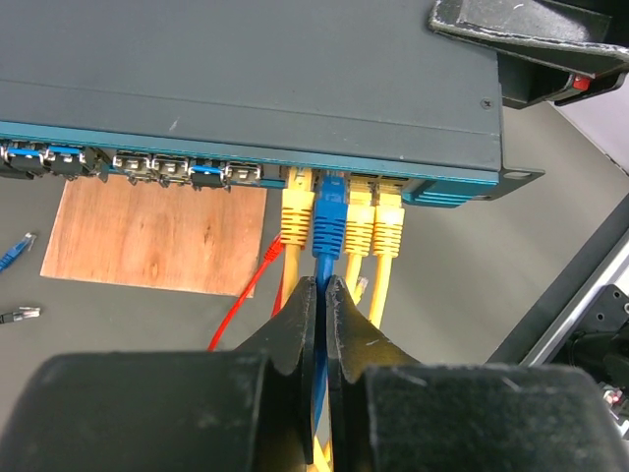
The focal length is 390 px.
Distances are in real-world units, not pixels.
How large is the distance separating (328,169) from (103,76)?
0.094 meters

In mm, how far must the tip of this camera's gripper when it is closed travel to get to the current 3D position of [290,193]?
40

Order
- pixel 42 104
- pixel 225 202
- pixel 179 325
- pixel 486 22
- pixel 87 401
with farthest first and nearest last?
pixel 225 202
pixel 179 325
pixel 486 22
pixel 42 104
pixel 87 401

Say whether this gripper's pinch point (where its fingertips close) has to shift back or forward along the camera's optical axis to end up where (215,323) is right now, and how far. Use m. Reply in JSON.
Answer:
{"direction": "forward", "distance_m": 0.268}

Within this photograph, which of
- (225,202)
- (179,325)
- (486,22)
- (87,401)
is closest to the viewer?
(87,401)

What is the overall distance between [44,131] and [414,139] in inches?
5.58

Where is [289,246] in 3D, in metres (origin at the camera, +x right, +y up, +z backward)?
(-0.012, -0.004, -0.159)

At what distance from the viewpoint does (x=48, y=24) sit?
148 mm

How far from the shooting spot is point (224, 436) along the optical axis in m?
0.030

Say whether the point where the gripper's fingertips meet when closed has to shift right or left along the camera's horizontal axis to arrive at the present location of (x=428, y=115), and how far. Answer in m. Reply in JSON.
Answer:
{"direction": "right", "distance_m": 0.045}

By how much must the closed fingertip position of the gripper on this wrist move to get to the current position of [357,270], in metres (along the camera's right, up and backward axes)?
(0.016, 0.004, -0.021)

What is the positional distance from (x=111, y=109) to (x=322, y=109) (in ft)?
0.266

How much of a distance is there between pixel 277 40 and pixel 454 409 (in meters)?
0.163

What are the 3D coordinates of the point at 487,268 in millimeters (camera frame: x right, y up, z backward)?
(209, -40, -474)

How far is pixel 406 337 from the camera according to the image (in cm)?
43.9

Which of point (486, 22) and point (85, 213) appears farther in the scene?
point (85, 213)

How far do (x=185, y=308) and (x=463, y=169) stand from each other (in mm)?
346

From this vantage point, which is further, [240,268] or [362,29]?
[240,268]

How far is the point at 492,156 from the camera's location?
16.1cm

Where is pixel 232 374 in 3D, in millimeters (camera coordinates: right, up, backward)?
(-8, -12, -33)

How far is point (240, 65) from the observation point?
15.5cm

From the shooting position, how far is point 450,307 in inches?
17.92

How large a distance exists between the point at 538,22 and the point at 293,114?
113 mm

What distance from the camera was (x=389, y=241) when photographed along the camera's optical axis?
17.2 centimetres

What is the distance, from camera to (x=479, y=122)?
163 millimetres

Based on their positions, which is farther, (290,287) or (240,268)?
(240,268)

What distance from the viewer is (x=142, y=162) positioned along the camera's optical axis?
155 mm
